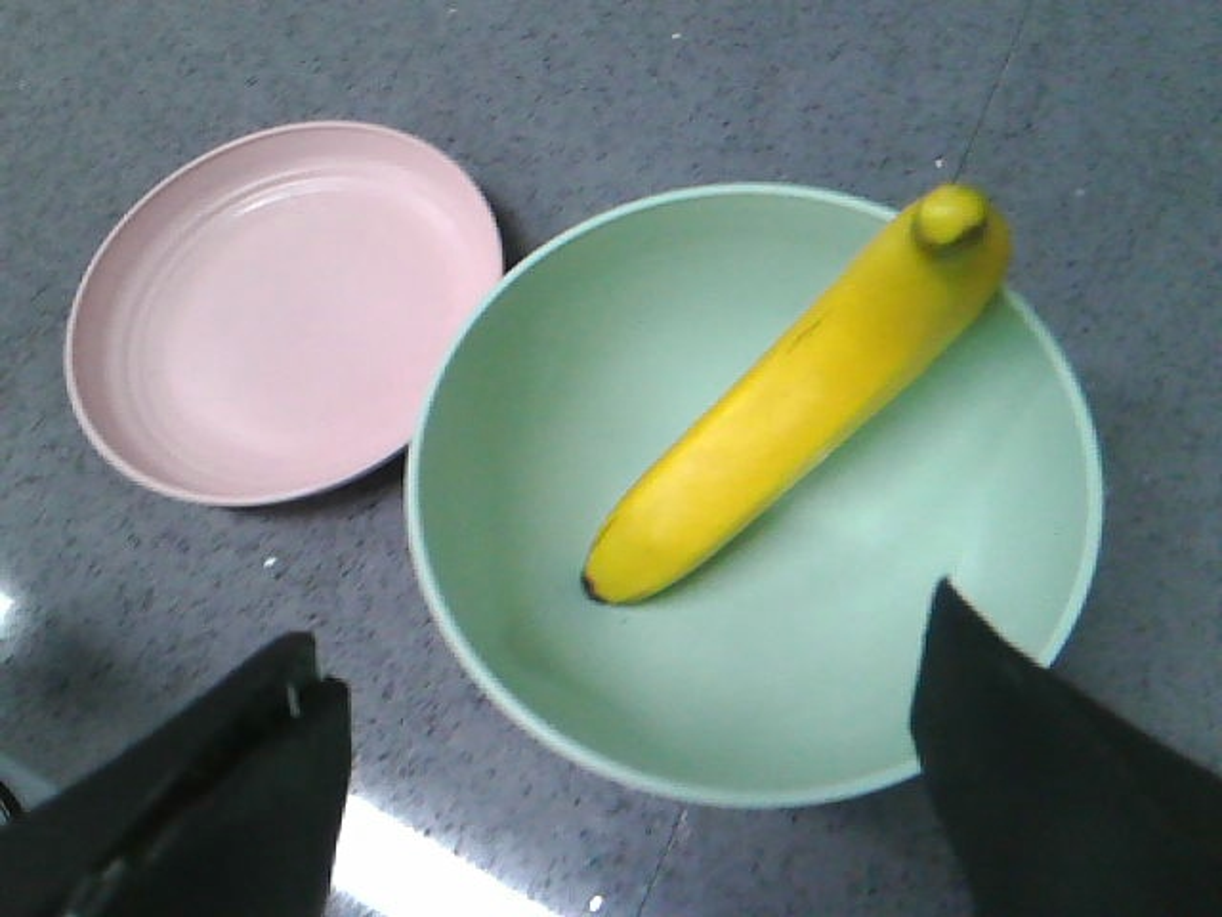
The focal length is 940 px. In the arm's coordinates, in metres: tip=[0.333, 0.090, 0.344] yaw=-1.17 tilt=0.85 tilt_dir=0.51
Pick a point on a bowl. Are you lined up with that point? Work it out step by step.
Bowl: at (753, 688)
Spot straight below the gripper: (717, 845)
Error right in the image ≈ 0.016 m
Error up in the image ≈ 0.043 m
Image right, in the arm's axes = (cos(yaw), sin(yaw)) = (cos(-1.17), sin(-1.17)) = (0.390, -0.921)
Image up, in the arm's axes = (-sin(yaw), cos(yaw)) = (0.921, 0.390)
Move = error right × image right + error up × image up = 0.016 × (0.390, -0.921) + 0.043 × (0.921, 0.390) = (0.046, 0.002) m
Goal = tip + move = (0.333, 0.090) + (0.046, 0.002) = (0.379, 0.092) m
Length of the move = √(0.046² + 0.002²) = 0.046 m
Lined up (within 0.02 m)? 0.046 ≥ 0.02, so no
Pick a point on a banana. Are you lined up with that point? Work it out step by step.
Banana: at (927, 276)
Spot straight below the gripper: (717, 845)
Error right in the image ≈ 0.071 m
Error up in the image ≈ 0.129 m
Image right, in the arm's axes = (cos(yaw), sin(yaw)) = (cos(-1.17), sin(-1.17)) = (0.390, -0.921)
Image up, in the arm's axes = (-sin(yaw), cos(yaw)) = (0.921, 0.390)
Move = error right × image right + error up × image up = 0.071 × (0.390, -0.921) + 0.129 × (0.921, 0.390) = (0.146, -0.015) m
Goal = tip + move = (0.333, 0.090) + (0.146, -0.015) = (0.479, 0.075) m
Length of the move = √(0.146² + (-0.015)²) = 0.147 m
Lined up (within 0.02 m)? 0.147 ≥ 0.02, so no
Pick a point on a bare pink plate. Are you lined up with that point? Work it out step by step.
Bare pink plate: at (273, 306)
Spot straight below the gripper: (717, 845)
Error right in the image ≈ -0.186 m
Error up in the image ≈ 0.229 m
Image right, in the arm's axes = (cos(yaw), sin(yaw)) = (cos(-1.17), sin(-1.17)) = (0.390, -0.921)
Image up, in the arm's axes = (-sin(yaw), cos(yaw)) = (0.921, 0.390)
Move = error right × image right + error up × image up = -0.186 × (0.390, -0.921) + 0.229 × (0.921, 0.390) = (0.138, 0.261) m
Goal = tip + move = (0.333, 0.090) + (0.138, 0.261) = (0.471, 0.351) m
Length of the move = √(0.138² + 0.261²) = 0.295 m
Lined up (within 0.02 m)? 0.295 ≥ 0.02, so no
